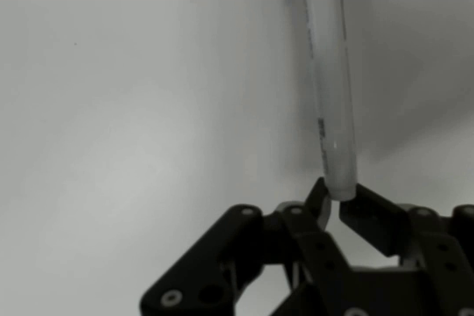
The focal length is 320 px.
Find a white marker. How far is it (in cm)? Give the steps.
Pixel: (331, 73)
Edge pixels: (315, 101), (351, 97)
Span in the image = √((351 - 315)² + (101 - 97)²) = 36 px
Real span ≈ 1.6 cm
Distance from the camera = focal length × real span / span in the image = 320 × 1.6 / 36 = 14.2 cm
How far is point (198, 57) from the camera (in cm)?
16.2
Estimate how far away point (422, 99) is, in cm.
16.8
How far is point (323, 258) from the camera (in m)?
0.09
